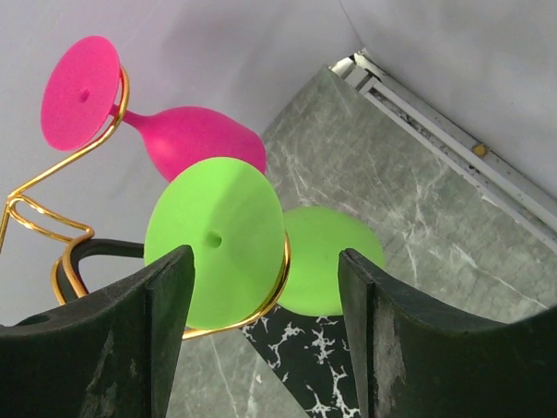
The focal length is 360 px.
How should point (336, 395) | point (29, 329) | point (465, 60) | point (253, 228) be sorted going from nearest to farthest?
point (29, 329) < point (253, 228) < point (465, 60) < point (336, 395)

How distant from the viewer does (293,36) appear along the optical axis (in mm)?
424

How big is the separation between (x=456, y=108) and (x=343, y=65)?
17.1cm

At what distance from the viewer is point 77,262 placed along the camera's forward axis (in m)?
0.237

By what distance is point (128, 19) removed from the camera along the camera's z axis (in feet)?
1.030

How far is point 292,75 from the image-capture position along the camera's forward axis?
1.554 feet

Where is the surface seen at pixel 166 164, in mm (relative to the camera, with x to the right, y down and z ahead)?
(-90, -35, 290)

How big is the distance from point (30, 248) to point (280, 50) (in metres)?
0.379

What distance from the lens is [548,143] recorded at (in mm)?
288

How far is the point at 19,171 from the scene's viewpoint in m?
0.352

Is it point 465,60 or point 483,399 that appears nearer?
point 483,399

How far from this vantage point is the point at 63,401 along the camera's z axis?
0.062 meters

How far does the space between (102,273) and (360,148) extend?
41.0cm

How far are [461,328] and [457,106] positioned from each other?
14.60 inches

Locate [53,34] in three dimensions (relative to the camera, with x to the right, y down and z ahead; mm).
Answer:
(-181, -140, 289)

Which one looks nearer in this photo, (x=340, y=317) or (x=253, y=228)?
(x=253, y=228)

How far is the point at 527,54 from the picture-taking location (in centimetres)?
21.9

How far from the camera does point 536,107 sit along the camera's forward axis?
25.9 cm

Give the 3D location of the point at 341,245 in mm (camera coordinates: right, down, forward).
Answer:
(39, 23, 226)

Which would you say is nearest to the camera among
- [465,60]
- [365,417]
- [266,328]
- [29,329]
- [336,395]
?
[29,329]

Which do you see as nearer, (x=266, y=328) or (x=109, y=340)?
(x=109, y=340)

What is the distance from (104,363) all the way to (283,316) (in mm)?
372

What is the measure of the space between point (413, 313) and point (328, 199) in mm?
377
